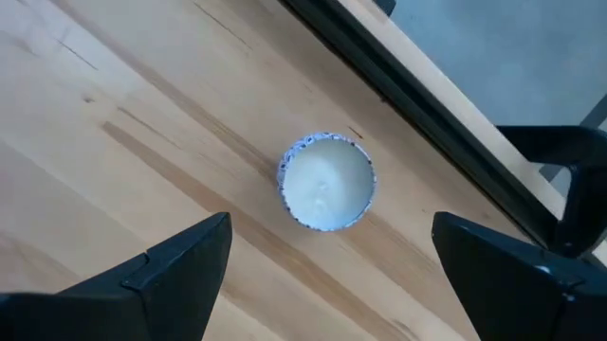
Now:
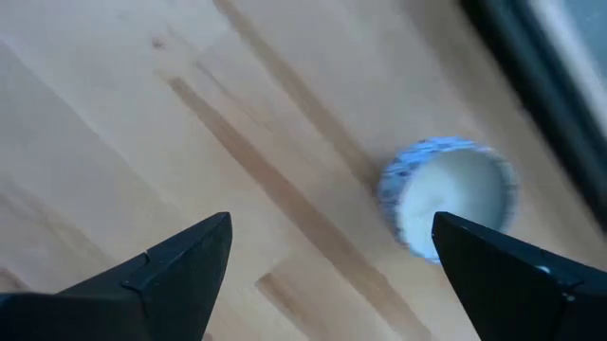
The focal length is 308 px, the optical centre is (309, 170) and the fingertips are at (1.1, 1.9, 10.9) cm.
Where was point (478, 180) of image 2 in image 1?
[346, 160]
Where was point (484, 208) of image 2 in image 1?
[359, 182]
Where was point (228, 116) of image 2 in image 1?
[151, 144]
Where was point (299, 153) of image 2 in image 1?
[213, 165]
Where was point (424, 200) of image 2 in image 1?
[306, 182]
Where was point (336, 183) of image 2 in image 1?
[248, 183]
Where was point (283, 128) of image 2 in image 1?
[196, 147]
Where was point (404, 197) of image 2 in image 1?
[285, 182]
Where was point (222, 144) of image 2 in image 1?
[152, 168]
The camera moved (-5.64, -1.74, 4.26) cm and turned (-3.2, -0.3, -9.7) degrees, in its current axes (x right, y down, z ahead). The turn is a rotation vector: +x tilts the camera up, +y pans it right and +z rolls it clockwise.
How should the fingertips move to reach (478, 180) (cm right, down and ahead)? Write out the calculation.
In image 1: (346, 160)
Lens distortion: small
Without the rotation = (346, 160) rotated by (3.2, 0.3, 9.7) degrees = (350, 149)
Parallax in x = 350 − 478 = -128 px
Pixels from centre = 350 − 309 = 41 px
Depth = (focal length × move right − pixels from centre × move ahead) ÷ parallax = (308 × (-5.64) − 41 × 4.26) ÷ (-128) = (-1737.12 − 174.66) ÷ (-128) = -1911.78 ÷ (-128) = 14.9 cm
Right of the camera = (x − centre x) × depth ÷ focal length = (478 − 309) × 14.9 ÷ 308 = 8.2 cm
Down from the camera = (y − centre y) × depth ÷ focal length = (180 − 170) × 14.9 ÷ 308 = 0.5 cm
Offset = (right, down, depth) − fingertips = (8.2, 0.5, 14.9) − (1.1, 1.9, 10.9) = (7.1, -1.4, 4.0) cm
Between the fingers? no
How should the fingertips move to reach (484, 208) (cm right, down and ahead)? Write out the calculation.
In image 1: (359, 182)
Lens distortion: small
Without the rotation = (359, 182) rotated by (3.2, 0.3, 9.7) degrees = (359, 173)
Parallax in x = 359 − 484 = -125 px
Pixels from centre = 359 − 309 = 50 px
Depth = (focal length × move right − pixels from centre × move ahead) ÷ parallax = (308 × (-5.64) − 50 × 4.26) ÷ (-125) = (-1737.12 − 213) ÷ (-125) = -1950.12 ÷ (-125) = 15.6 cm
Right of the camera ≈ 9.0 cm
Down from the camera ≈ 2.0 cm
Offset = (right, down, depth) − fingertips = (9.0, 2.0, 15.6) − (1.1, 1.9, 10.9) = (7.9, 0.1, 4.7) cm
Between the fingers? no
